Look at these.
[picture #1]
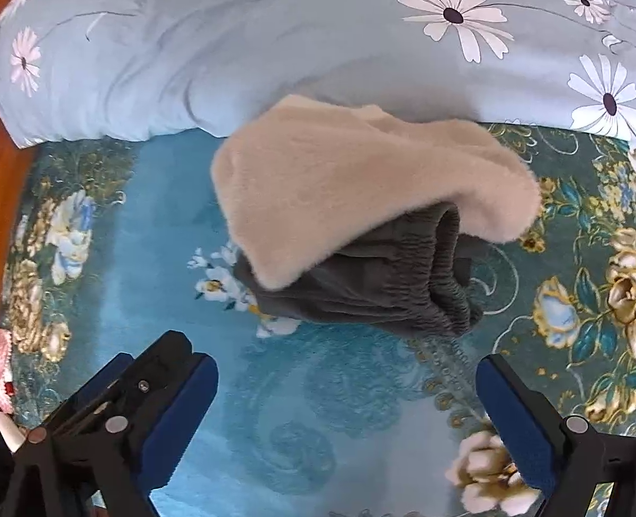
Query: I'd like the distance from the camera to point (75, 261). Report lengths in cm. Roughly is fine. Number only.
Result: 42
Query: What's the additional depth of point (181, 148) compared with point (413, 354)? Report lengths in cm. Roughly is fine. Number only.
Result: 11
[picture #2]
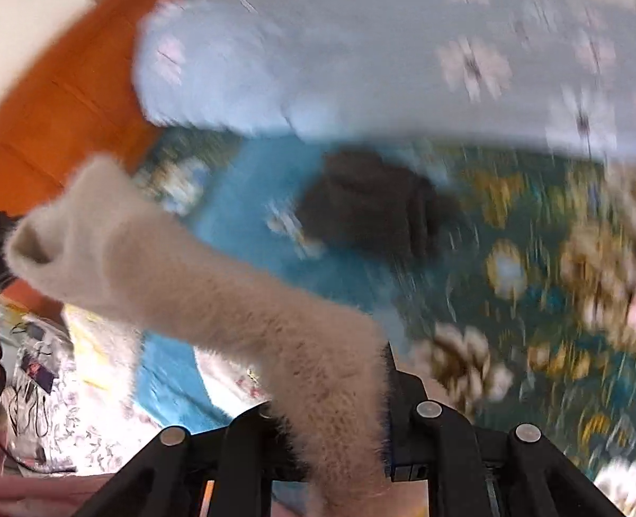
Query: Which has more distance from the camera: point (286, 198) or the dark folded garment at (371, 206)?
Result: point (286, 198)
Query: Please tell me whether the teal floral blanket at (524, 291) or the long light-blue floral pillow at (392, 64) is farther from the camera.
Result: long light-blue floral pillow
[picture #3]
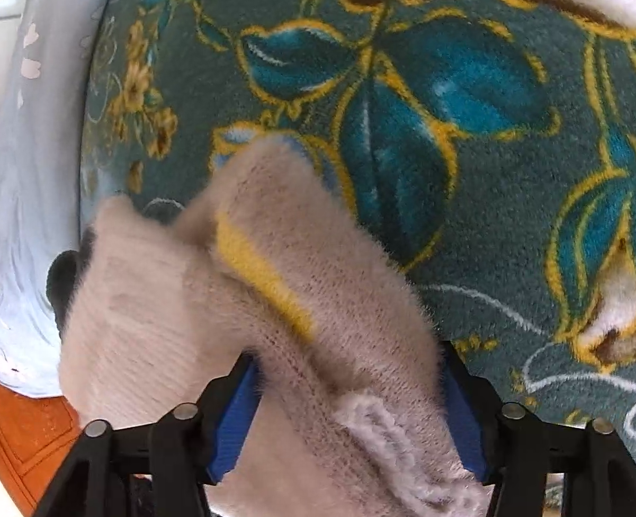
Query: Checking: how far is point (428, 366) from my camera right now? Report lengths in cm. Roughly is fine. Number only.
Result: 9
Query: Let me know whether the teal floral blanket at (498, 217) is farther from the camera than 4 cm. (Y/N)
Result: Y
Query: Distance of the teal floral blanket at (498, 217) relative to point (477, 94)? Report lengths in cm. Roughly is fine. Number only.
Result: 4
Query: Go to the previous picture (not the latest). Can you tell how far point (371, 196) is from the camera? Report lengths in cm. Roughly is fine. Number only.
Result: 49
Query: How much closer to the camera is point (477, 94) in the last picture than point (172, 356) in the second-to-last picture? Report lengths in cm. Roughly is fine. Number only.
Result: 48
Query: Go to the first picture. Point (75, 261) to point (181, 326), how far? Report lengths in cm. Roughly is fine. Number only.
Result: 24
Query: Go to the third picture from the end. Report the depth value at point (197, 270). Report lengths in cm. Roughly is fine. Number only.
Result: 38
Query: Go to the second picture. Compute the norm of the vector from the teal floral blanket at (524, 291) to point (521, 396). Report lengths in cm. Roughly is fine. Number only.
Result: 16
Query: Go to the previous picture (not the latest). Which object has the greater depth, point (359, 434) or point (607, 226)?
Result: point (607, 226)
